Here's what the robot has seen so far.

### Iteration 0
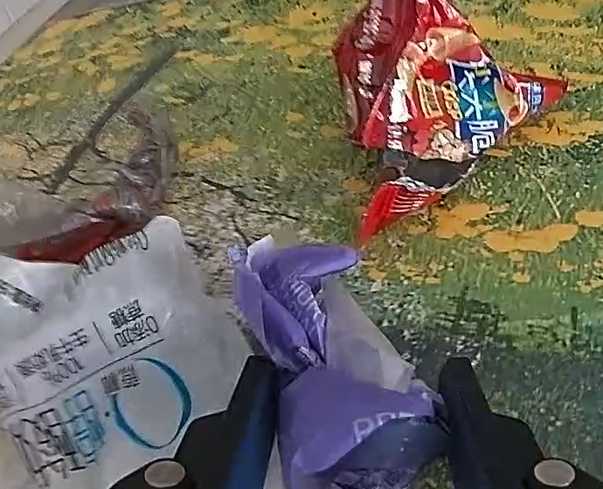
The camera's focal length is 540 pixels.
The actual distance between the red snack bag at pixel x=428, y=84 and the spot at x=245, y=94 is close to 110 mm.
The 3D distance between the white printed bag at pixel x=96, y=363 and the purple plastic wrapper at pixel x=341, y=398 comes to 72 mm.

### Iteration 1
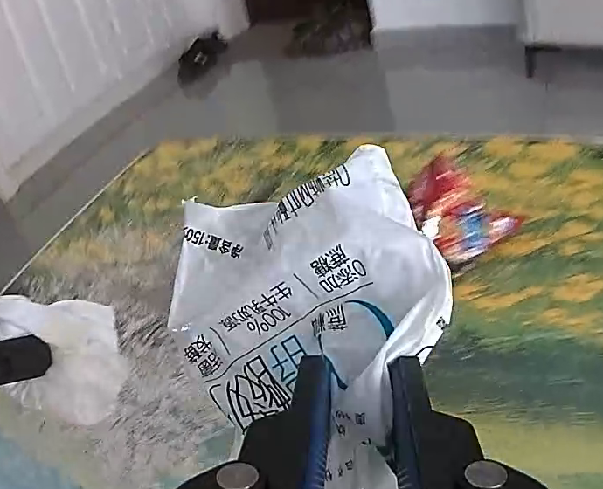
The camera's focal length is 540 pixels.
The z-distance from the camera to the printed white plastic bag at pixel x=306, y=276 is 135 mm.
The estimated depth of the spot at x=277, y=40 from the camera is 2456 mm.
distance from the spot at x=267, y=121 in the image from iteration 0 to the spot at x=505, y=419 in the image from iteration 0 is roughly 167 mm
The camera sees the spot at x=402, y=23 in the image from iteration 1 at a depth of 1935 mm.
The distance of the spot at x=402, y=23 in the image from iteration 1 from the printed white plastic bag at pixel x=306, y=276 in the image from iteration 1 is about 2031 mm.
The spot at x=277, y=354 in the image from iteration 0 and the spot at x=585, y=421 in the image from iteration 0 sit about 76 mm from each other.
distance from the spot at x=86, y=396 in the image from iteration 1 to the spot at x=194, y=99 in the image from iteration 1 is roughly 2046 mm
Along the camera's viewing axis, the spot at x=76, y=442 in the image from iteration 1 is 294 mm out.
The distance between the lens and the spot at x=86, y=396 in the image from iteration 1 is 205 mm.
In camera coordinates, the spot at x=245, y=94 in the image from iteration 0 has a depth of 243 mm.
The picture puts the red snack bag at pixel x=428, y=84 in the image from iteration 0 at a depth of 156 mm.
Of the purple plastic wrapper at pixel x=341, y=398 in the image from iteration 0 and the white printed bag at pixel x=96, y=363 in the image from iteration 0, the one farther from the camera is the white printed bag.
